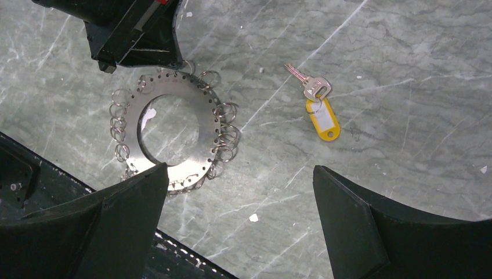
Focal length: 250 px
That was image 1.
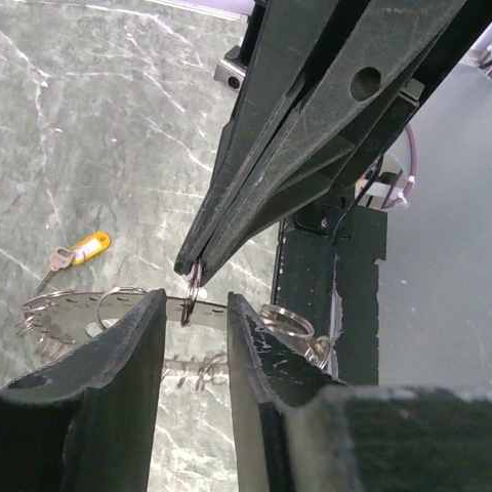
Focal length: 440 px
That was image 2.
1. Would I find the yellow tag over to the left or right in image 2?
left
